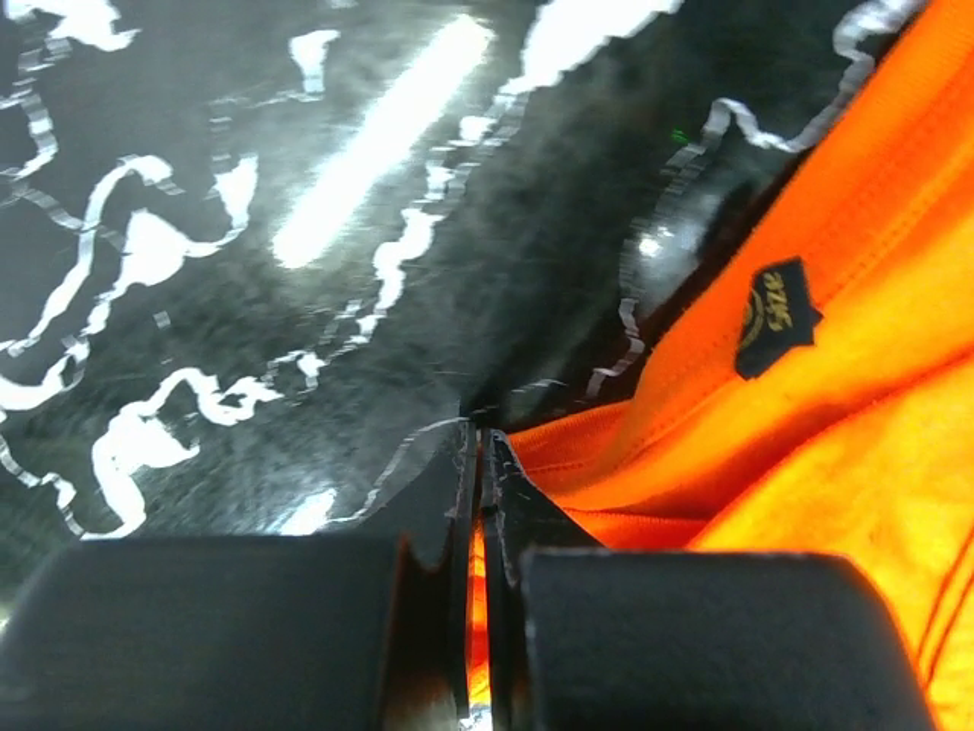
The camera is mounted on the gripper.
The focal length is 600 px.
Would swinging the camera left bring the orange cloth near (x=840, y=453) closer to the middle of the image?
no
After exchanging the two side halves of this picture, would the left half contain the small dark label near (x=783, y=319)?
yes
